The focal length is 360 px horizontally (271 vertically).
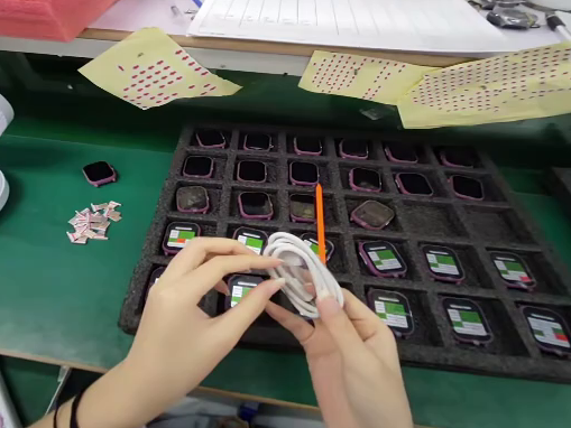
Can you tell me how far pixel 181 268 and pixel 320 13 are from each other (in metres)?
0.365

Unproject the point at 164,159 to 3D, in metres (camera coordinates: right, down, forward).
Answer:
(-0.180, -0.103, 0.507)

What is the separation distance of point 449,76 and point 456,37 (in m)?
0.048

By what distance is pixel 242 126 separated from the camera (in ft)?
1.700

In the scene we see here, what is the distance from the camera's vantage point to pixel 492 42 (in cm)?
33.7

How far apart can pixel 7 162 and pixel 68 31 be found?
310 mm

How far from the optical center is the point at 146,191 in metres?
0.465

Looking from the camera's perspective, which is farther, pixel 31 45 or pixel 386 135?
pixel 386 135

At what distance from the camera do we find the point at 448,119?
431 millimetres

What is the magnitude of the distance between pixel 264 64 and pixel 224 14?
8.5 centimetres

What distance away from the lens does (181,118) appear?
866mm

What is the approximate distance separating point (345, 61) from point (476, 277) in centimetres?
33.1

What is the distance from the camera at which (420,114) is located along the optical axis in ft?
1.378

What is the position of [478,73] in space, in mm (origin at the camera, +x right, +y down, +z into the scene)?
(185, -179, 355)

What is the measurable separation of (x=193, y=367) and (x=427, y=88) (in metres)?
0.375

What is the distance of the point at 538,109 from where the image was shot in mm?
408

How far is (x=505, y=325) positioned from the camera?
0.422 meters

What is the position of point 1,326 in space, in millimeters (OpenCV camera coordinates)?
(-277, 147, 347)

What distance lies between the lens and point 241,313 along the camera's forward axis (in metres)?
0.248
